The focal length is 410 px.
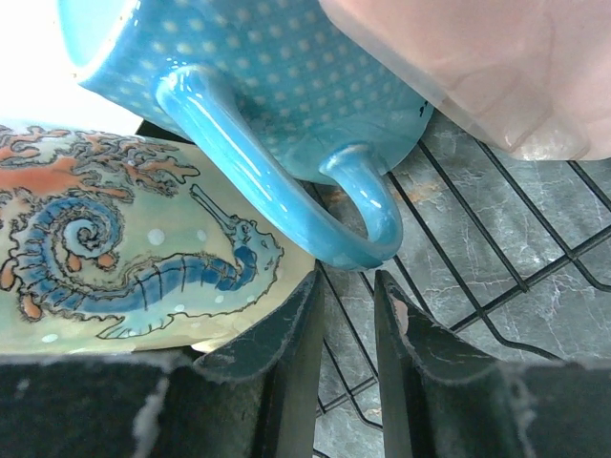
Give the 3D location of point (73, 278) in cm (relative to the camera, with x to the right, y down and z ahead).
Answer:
(-6.4, 1.4, 12.2)

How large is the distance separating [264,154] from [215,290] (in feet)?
0.223

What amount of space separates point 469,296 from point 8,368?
16.0 cm

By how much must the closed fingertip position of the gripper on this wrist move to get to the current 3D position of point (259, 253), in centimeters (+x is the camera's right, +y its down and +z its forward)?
(-3.2, -0.9, 1.7)

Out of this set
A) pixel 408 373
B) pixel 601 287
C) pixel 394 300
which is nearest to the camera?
pixel 408 373

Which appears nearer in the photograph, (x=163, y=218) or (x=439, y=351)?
(x=439, y=351)

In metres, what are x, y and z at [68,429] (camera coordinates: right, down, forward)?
(-0.018, 0.015, 0.033)

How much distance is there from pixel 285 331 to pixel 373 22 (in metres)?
0.065

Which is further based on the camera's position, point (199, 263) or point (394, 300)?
point (199, 263)

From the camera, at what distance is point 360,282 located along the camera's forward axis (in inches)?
8.06

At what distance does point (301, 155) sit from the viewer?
0.135 metres

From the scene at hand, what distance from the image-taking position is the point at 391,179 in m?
0.193

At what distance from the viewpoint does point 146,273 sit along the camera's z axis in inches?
5.34

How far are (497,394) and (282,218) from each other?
8.1 cm

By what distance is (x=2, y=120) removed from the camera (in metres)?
0.123

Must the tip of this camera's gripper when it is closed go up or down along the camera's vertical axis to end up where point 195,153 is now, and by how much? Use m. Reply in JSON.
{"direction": "up", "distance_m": 0.048}

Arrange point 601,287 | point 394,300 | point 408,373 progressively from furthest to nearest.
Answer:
point 601,287 > point 394,300 > point 408,373

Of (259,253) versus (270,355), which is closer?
(270,355)

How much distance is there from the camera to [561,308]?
5.62 inches

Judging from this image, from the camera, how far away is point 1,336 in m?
0.118

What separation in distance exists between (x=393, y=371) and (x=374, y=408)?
0.428 feet

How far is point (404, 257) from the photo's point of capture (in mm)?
188

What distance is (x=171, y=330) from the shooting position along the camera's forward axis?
15.4 centimetres

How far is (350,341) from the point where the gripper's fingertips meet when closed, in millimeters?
70

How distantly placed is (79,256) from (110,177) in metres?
0.026

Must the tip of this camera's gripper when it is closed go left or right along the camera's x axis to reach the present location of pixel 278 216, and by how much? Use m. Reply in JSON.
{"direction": "left", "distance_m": 0.021}

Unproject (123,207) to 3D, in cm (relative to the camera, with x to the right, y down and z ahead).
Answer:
(-5.5, -0.7, 13.2)
